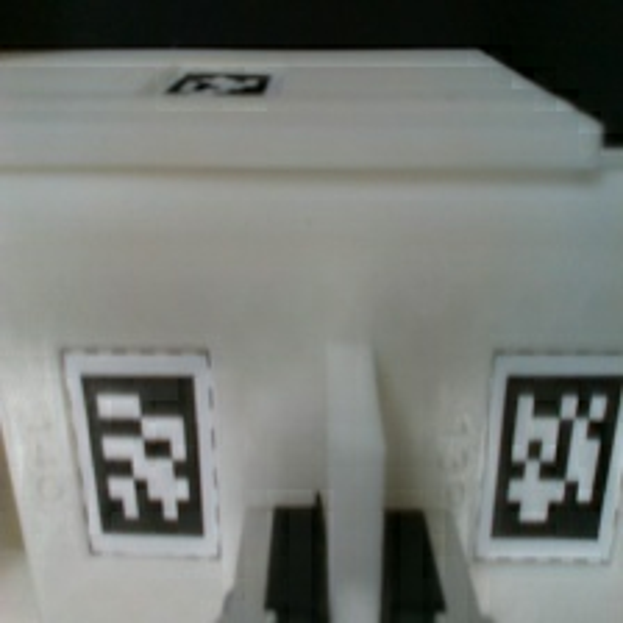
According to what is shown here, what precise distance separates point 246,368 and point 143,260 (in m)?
0.02

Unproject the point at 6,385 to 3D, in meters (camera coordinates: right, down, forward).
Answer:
(-0.053, 0.008, 0.075)

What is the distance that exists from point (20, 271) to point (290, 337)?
0.143ft

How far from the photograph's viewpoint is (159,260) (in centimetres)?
7.0

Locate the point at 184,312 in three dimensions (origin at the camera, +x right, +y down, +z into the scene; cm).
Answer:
(-2.2, 0.1, 7.2)

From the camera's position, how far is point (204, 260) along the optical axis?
7.0 cm

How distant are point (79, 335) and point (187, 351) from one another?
0.02 m

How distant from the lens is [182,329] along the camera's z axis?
7.3 centimetres

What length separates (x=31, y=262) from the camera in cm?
7.0

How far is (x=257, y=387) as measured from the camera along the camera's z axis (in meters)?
0.08

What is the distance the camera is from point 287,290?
7.2cm

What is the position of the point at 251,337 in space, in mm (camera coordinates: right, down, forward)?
(-11, 3, 74)

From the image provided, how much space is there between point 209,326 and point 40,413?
1.24 inches

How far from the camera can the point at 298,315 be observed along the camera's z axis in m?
0.07

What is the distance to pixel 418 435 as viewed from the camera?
0.08 meters

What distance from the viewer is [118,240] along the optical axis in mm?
70

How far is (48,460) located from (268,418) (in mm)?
40

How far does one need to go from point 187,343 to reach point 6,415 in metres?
0.03
